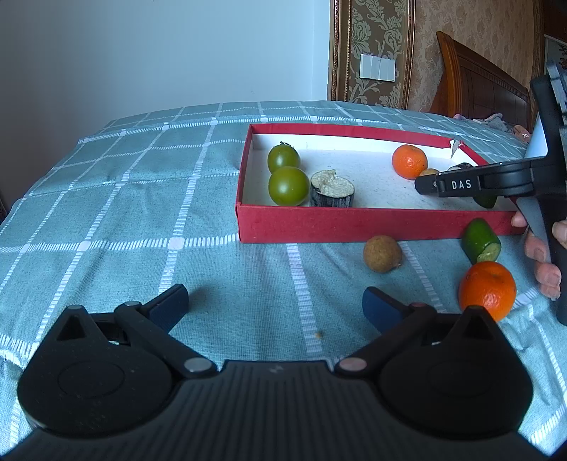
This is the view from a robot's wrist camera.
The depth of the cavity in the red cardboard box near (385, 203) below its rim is 3 centimeters.
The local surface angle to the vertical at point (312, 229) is 6°.
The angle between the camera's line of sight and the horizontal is 40°.
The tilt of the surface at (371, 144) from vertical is 23°.
